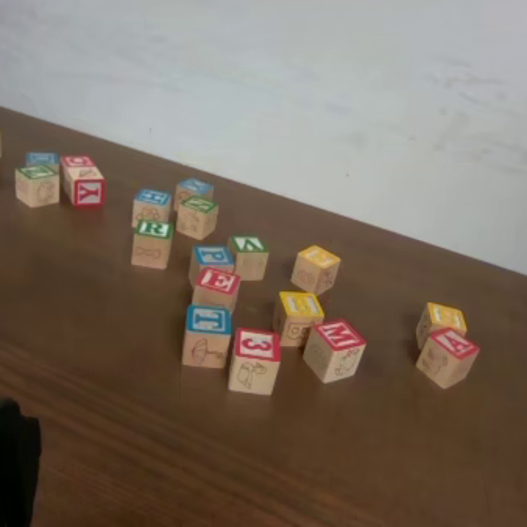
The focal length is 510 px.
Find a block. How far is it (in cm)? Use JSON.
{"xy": [256, 354], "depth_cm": 32.9}
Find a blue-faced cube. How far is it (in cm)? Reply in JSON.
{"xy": [152, 201], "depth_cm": 48.6}
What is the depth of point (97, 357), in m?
0.338
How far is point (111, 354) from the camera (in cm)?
34.4
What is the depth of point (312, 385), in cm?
35.8
